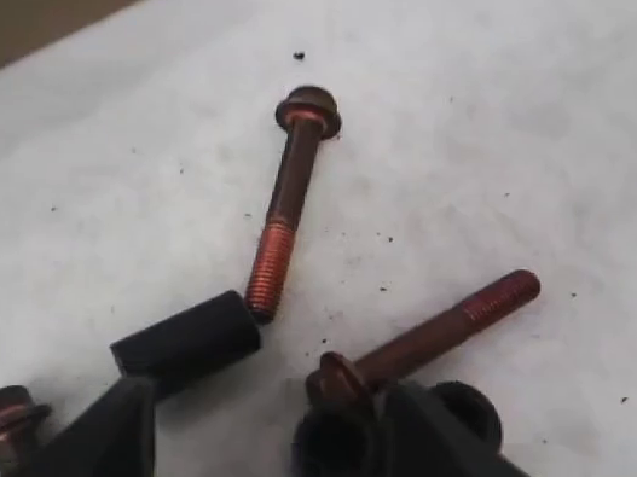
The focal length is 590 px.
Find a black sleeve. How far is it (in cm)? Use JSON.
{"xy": [186, 343], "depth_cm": 14.4}
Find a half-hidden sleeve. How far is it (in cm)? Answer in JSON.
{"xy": [476, 408], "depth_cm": 13.7}
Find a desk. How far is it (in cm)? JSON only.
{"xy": [505, 132], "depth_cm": 20.1}
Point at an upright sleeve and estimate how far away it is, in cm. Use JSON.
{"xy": [331, 454], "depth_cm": 13.5}
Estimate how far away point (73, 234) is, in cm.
17.1
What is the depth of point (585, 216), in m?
0.19
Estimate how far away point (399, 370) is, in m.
0.15
